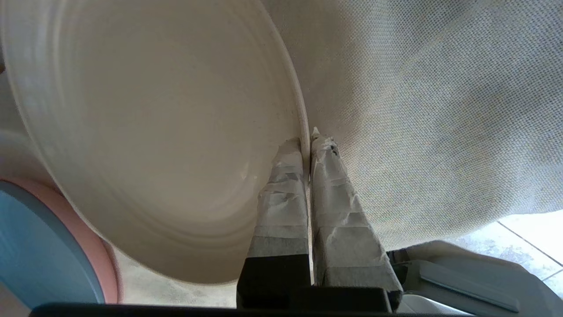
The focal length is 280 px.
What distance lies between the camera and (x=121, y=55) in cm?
19.0

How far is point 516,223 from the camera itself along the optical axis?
51.9cm

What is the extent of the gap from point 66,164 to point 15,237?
0.20m

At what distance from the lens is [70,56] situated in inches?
7.45

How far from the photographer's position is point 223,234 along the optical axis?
201 mm

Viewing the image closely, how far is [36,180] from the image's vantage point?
259 mm

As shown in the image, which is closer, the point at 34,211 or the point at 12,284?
the point at 34,211

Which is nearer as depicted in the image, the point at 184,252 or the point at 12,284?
the point at 184,252

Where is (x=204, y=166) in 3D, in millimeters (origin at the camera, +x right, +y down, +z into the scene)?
(-57, 5, 203)

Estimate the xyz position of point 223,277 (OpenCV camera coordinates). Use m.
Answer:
(-0.039, 0.076, 0.182)

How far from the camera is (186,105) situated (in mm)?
192

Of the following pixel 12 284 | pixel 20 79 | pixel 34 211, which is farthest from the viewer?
pixel 12 284

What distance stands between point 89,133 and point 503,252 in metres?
0.69

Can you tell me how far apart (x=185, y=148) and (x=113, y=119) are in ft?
0.20

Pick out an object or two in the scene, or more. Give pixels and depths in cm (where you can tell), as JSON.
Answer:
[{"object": "plate", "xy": [154, 132], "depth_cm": 20.8}, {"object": "cloth", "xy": [418, 110]}]

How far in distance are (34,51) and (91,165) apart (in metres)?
0.08

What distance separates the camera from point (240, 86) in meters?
0.16

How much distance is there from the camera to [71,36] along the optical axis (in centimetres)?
18.3
